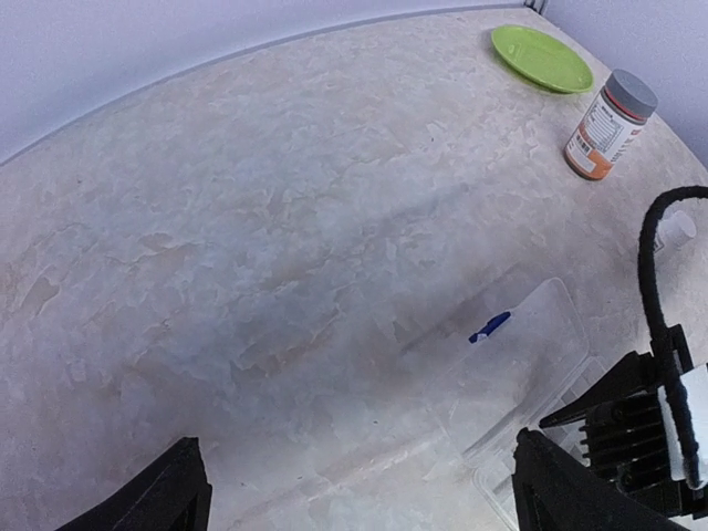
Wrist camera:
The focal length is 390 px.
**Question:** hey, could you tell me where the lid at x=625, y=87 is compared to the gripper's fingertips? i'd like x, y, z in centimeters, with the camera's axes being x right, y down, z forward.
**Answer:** 22.9, -20.2, 15.9

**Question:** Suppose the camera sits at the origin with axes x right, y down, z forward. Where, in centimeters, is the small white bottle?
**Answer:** 27.9, -3.2, 25.7

